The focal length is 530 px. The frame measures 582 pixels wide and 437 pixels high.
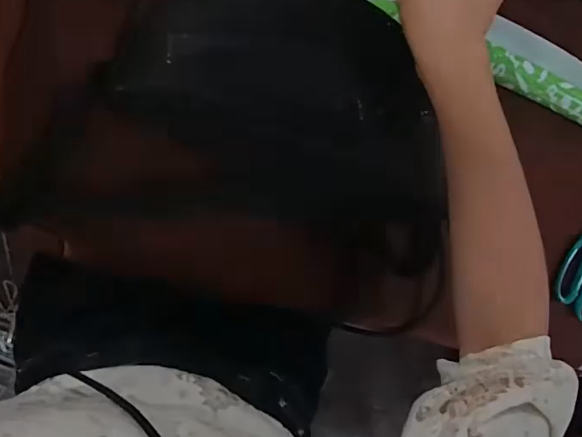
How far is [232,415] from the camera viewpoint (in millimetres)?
368

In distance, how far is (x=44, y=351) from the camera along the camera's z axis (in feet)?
1.558

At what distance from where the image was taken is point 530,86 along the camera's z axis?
425 millimetres

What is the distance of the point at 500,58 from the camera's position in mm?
409
